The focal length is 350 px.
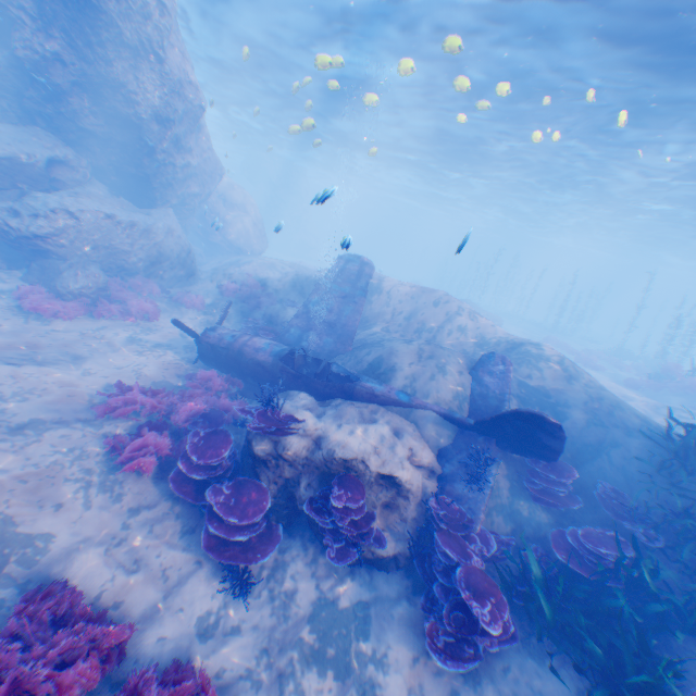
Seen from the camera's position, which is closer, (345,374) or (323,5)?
(345,374)

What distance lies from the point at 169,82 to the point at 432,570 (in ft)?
59.6

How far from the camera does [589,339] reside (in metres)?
42.5

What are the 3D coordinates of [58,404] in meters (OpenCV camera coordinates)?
(-6.77, 1.31, 8.12)

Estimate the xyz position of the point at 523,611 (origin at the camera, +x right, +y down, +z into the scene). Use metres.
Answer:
(3.18, 4.77, 6.30)

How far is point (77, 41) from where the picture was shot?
1201 centimetres

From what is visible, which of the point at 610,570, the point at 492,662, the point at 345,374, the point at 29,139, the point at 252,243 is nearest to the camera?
the point at 492,662

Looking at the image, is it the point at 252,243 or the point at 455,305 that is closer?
the point at 455,305

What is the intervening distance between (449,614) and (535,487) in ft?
13.3

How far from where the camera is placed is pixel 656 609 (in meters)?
5.93

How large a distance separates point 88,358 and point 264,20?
16.5 meters

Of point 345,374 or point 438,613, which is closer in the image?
point 438,613

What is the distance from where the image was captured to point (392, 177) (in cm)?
4253

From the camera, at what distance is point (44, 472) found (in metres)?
6.36

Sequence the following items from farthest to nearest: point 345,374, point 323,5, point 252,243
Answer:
point 252,243 → point 323,5 → point 345,374

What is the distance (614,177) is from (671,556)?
2555cm

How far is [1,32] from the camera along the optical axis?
12188 millimetres

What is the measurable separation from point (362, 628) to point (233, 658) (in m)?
2.10

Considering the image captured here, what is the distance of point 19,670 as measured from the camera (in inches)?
147

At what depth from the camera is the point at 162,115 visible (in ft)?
45.3

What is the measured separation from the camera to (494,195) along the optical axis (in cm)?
3762

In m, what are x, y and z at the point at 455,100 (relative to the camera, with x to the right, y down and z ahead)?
(5.72, -13.22, 18.59)

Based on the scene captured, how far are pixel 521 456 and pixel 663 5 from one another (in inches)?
520
